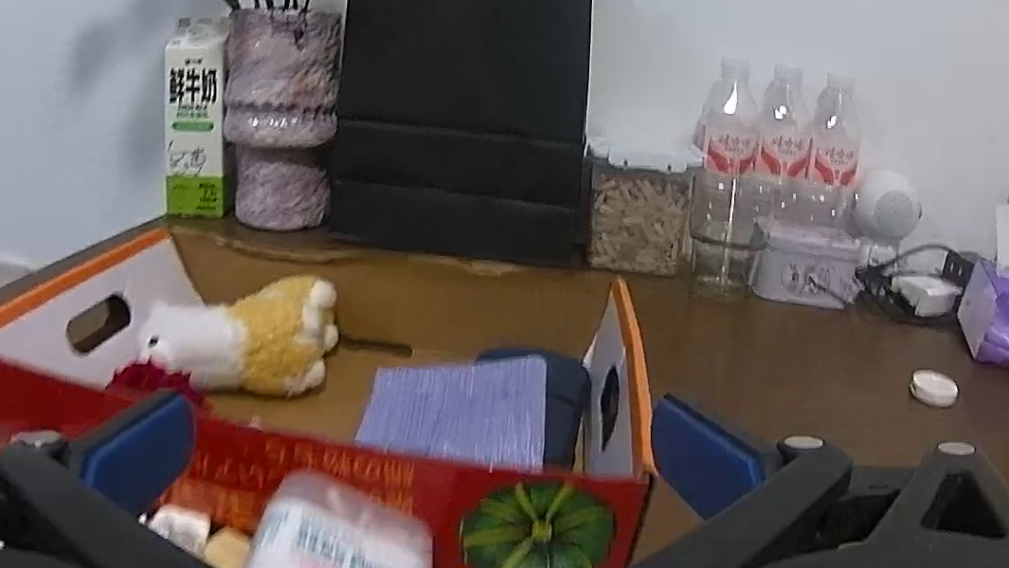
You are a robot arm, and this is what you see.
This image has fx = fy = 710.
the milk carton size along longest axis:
23.2 centimetres.
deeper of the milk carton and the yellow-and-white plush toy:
The milk carton.
